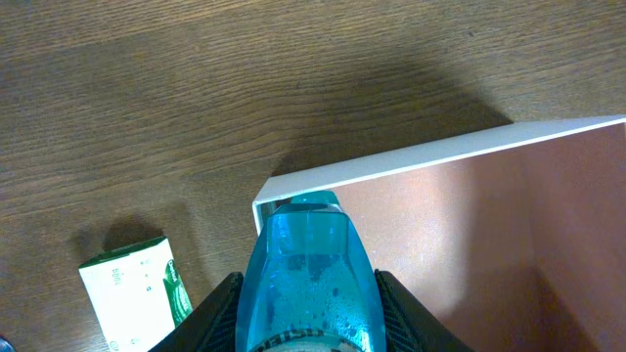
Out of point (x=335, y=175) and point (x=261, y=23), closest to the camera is point (x=335, y=175).
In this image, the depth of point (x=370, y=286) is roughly 8 cm.
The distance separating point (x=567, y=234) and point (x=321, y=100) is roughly 19 cm.
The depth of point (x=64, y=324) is 24 cm.
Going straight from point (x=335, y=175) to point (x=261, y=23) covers 13 cm.
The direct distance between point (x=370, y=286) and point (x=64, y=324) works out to 28 cm.
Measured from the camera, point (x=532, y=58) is 23 cm away.
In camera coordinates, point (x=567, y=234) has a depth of 21 cm.
